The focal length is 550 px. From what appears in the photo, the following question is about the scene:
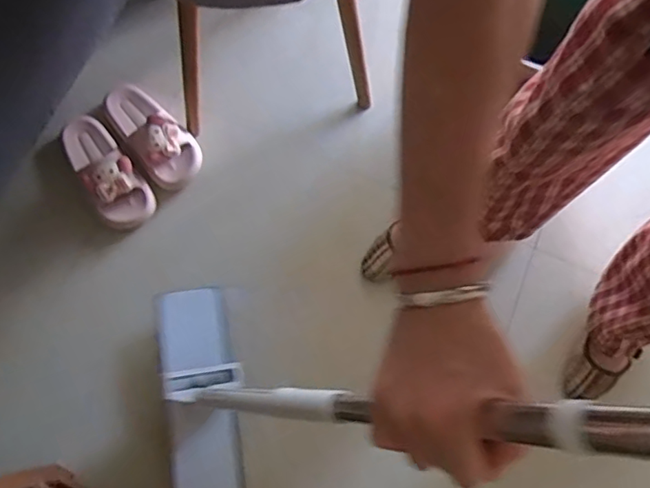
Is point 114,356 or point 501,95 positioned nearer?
point 501,95

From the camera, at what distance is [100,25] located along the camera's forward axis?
1065mm

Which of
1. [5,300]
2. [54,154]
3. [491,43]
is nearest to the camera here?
[491,43]

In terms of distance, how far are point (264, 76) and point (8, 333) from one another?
2.153 ft

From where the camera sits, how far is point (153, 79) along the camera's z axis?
1.138 meters

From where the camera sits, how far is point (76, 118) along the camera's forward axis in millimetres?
1077

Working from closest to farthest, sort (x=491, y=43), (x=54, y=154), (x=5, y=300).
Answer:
(x=491, y=43) → (x=5, y=300) → (x=54, y=154)

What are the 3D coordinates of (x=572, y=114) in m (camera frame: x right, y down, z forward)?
(0.251, -0.132, 0.558)

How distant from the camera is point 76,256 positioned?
1025 mm

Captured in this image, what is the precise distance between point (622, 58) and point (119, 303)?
925 millimetres

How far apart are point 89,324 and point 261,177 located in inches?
17.10

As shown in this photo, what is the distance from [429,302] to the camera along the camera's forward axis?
1.049ft

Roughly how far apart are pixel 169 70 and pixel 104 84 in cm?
13.6

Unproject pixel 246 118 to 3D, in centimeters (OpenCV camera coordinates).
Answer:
(-15.5, -24.6, 108.1)

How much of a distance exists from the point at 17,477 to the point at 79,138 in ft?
1.960

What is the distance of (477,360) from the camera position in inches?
11.99

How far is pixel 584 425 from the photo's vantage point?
9.58 inches

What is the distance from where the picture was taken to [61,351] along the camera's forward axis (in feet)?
3.375

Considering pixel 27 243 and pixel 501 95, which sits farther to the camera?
pixel 27 243

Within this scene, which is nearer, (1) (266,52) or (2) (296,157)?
(1) (266,52)

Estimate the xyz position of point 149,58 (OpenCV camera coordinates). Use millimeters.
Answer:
(-362, -384, 1135)

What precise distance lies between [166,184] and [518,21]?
2.845 ft

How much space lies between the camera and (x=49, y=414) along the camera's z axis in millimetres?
1012
